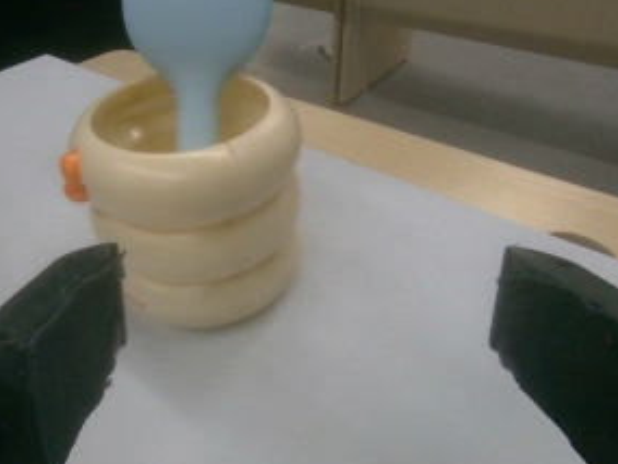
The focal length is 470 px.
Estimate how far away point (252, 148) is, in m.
0.19
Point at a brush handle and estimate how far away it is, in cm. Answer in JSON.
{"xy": [198, 50], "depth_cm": 21.5}
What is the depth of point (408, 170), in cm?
37.9
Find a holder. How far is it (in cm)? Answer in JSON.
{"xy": [189, 220], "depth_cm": 18.7}
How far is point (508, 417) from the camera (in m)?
0.20
